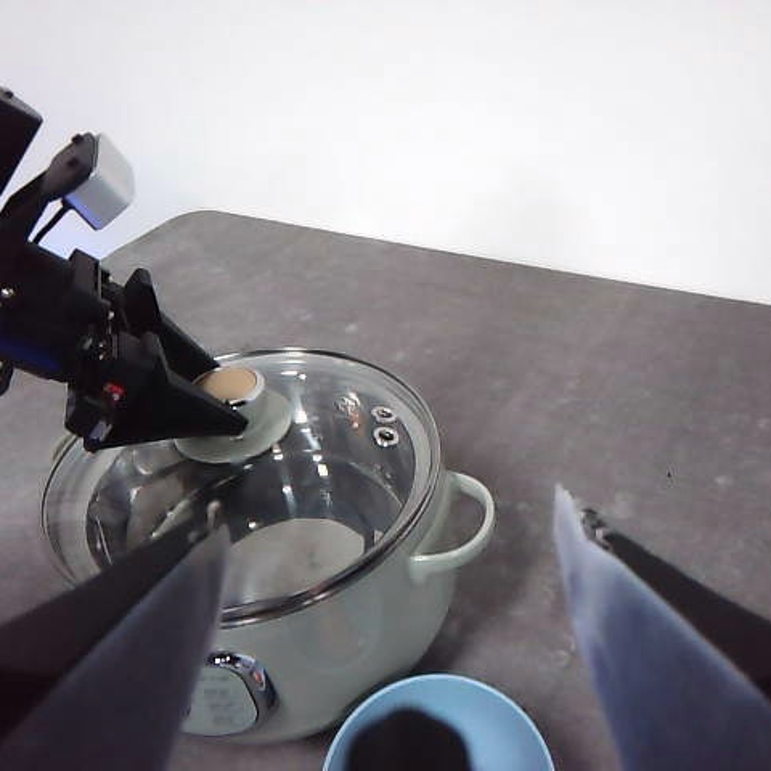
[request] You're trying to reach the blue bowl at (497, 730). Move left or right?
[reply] Going by the photo, right.
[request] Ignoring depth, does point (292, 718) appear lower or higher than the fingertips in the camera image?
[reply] In the camera image, point (292, 718) appears lower than the fingertips.
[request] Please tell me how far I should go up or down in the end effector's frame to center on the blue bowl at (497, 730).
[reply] It's 0.253 metres down in the gripper's frame.
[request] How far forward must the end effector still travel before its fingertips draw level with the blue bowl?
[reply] About 0.190 metres.
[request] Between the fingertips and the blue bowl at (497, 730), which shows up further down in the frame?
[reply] In the frame, the blue bowl at (497, 730) appears further down.
